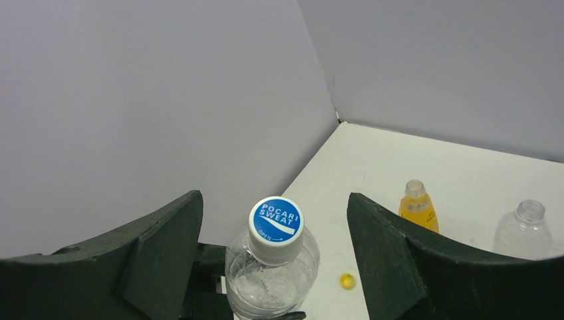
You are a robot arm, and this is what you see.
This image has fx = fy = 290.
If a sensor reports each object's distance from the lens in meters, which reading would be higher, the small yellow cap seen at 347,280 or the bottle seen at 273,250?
the small yellow cap

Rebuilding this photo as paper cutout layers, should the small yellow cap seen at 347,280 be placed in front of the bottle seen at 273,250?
no

